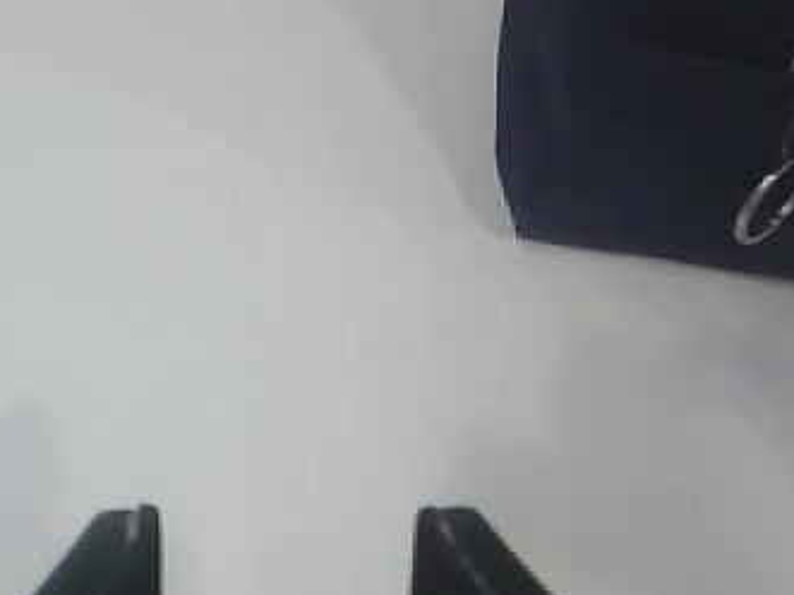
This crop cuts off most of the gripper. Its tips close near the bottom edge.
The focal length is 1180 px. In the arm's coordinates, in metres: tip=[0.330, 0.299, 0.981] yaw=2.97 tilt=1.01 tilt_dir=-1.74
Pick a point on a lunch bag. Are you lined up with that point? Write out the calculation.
Lunch bag: pixel (747, 10)
Going straight down, the gripper lands: below the picture
Gap right in the picture ≈ 0.126 m
Gap up in the picture ≈ 0.205 m
Picture right, in the arm's axes = (cos(yaw), sin(yaw)) = (cos(2.97), sin(2.97)) = (-0.985, 0.171)
Picture up, in the arm's axes = (-sin(yaw), cos(yaw)) = (-0.171, -0.985)
Move = gap right × picture right + gap up × picture up = 0.126 × (-0.985, 0.171) + 0.205 × (-0.171, -0.985) = (-0.159, -0.180) m
Goal = tip + move = (0.330, 0.299) + (-0.159, -0.180) = (0.171, 0.119) m
Distance to move = √((-0.159)² + (-0.180)²) = 0.240 m
Lined up (within 0.02 m)? 0.240 ≥ 0.02, so no
